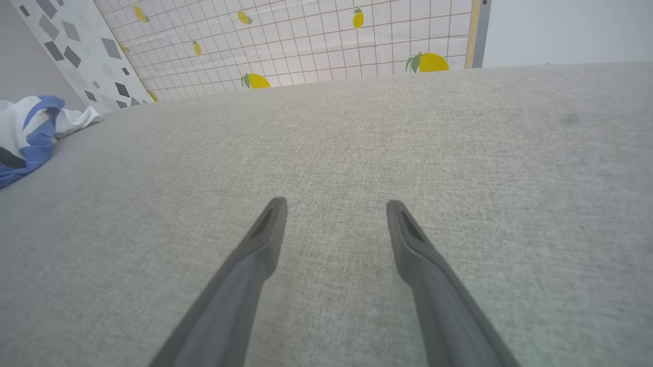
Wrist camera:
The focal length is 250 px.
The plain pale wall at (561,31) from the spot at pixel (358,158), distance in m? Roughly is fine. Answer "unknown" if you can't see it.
approximately 0.94 m
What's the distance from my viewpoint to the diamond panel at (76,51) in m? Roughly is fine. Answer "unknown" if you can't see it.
approximately 1.03 m
